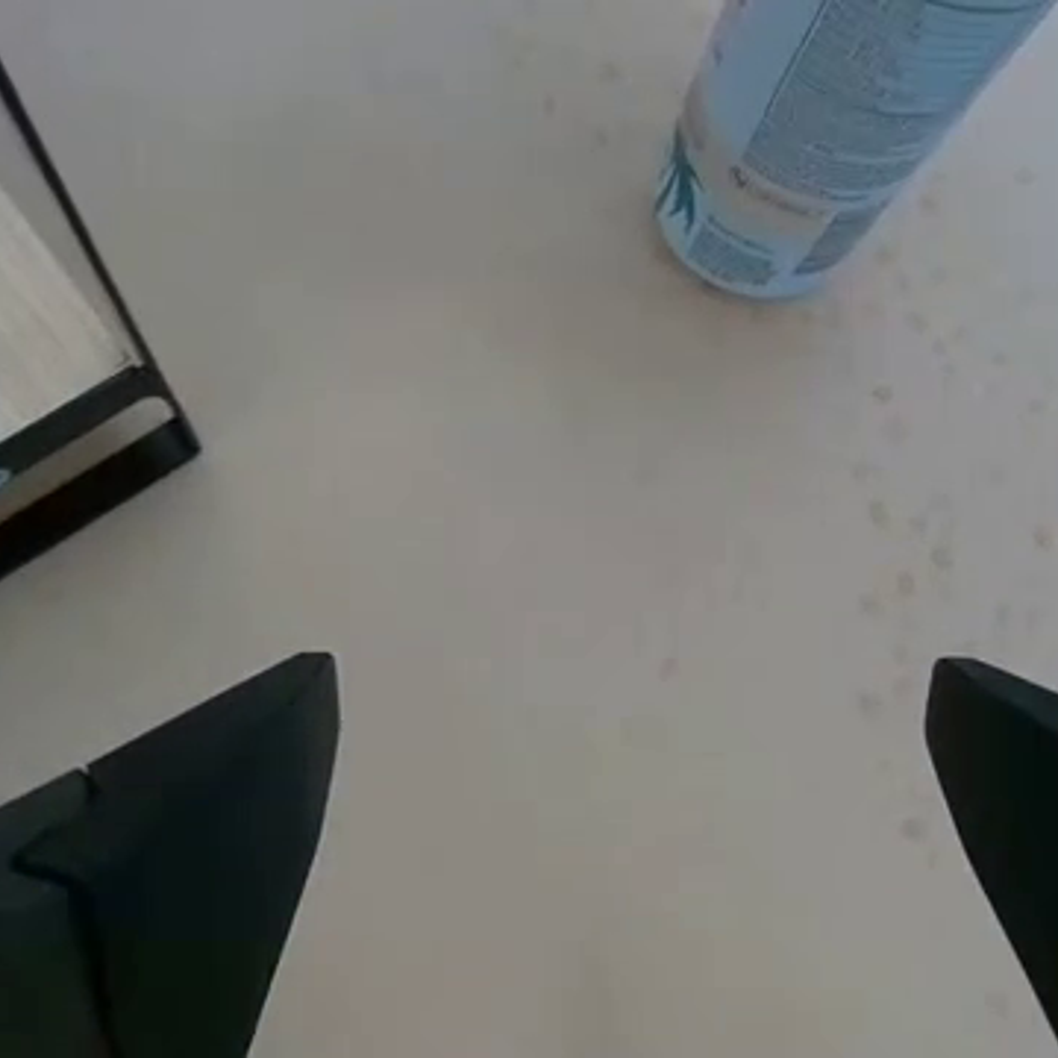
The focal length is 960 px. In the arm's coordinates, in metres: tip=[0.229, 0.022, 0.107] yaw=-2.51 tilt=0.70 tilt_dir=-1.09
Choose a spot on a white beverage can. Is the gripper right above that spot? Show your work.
White beverage can: at (836, 89)
Where the gripper would land: (541, 765)
Gap right in the image ≈ 0.046 m
Gap up in the image ≈ 0.119 m
Image right, in the arm's axes = (cos(yaw), sin(yaw)) = (cos(-2.51), sin(-2.51)) = (-0.807, -0.590)
Image up, in the arm's axes = (-sin(yaw), cos(yaw)) = (0.590, -0.807)
Move = gap right × image right + gap up × image up = 0.046 × (-0.807, -0.590) + 0.119 × (0.590, -0.807) = (0.033, -0.123) m
New position = tip + move = (0.229, 0.022) + (0.033, -0.123) = (0.262, -0.101) m
Distance to move = √(0.033² + (-0.123)²) = 0.127 m
Lined up (within 0.02 m)? 0.127 ≥ 0.02, so no
